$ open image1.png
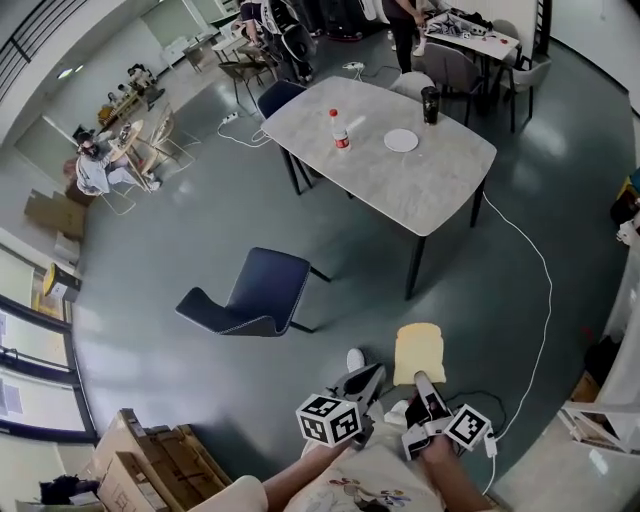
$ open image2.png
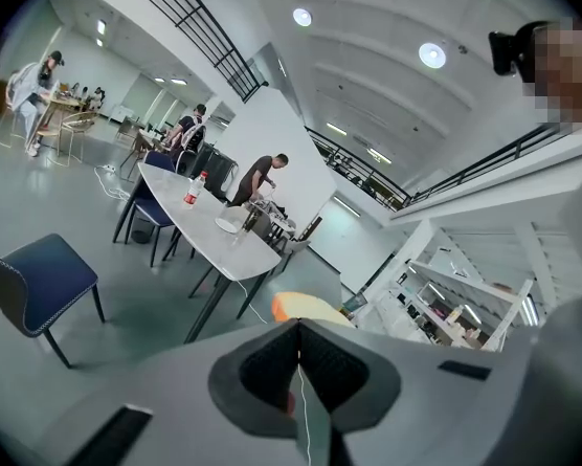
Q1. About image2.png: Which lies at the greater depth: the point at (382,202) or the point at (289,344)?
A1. The point at (382,202).

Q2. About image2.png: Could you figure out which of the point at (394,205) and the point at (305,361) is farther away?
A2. The point at (394,205).

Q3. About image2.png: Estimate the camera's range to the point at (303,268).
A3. Approximately 368 centimeters.

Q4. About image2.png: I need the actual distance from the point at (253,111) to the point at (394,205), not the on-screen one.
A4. Approximately 517 centimeters.

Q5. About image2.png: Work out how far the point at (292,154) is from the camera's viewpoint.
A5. Approximately 374 centimeters.

